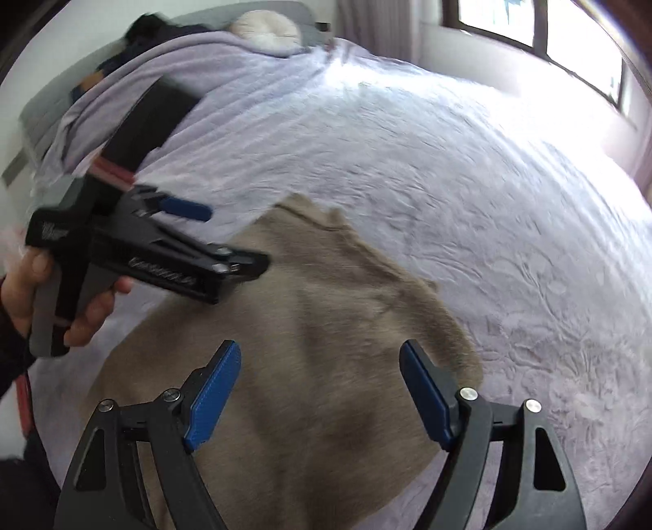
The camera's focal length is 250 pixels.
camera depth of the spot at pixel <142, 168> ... 41 cm.
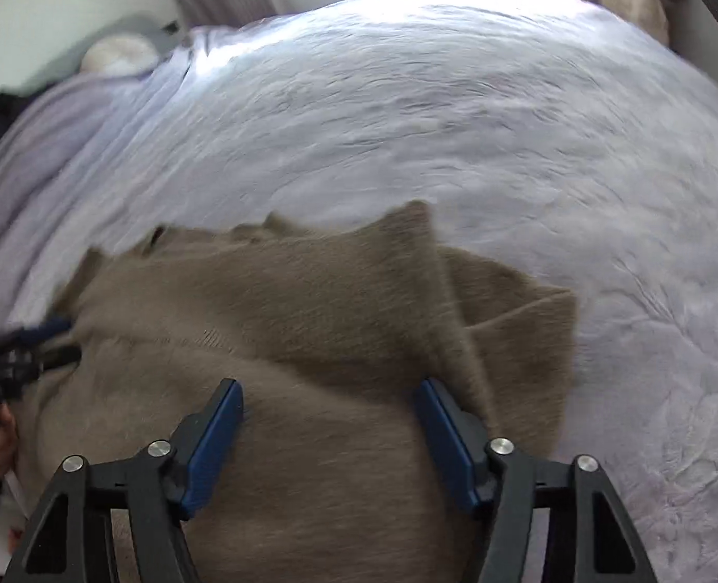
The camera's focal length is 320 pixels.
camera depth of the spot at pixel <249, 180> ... 27 cm.
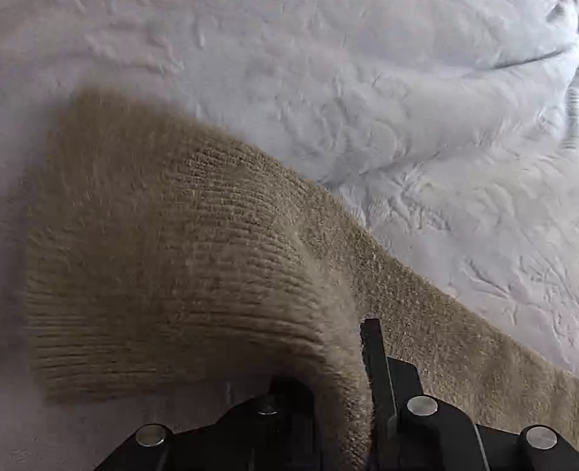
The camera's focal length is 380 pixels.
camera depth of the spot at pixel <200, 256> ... 9 cm.
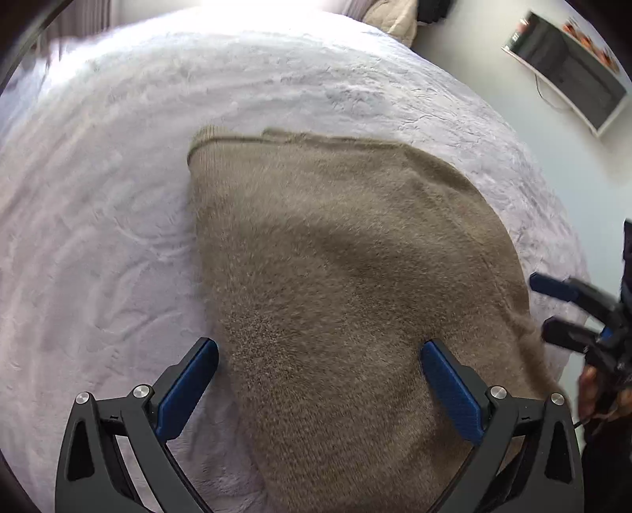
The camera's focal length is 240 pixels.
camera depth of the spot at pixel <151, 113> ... 18 cm.
